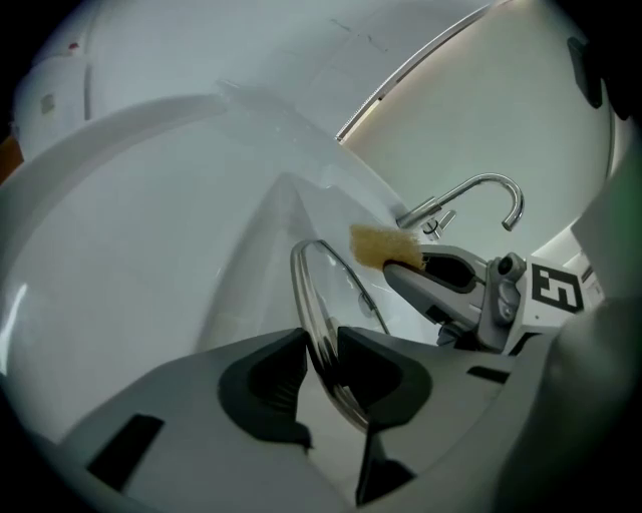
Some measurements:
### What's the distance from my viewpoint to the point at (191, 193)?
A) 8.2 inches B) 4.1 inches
B

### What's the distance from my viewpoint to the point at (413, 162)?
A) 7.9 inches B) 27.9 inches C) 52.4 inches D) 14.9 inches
D

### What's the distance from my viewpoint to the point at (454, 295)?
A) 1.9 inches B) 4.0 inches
B

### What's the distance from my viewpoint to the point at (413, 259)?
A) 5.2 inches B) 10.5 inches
A

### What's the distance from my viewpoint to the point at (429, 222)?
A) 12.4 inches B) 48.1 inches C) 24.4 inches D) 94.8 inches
A

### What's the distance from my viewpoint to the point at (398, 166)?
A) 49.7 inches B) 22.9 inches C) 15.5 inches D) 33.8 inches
C

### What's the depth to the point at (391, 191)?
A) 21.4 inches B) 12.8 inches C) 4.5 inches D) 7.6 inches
B

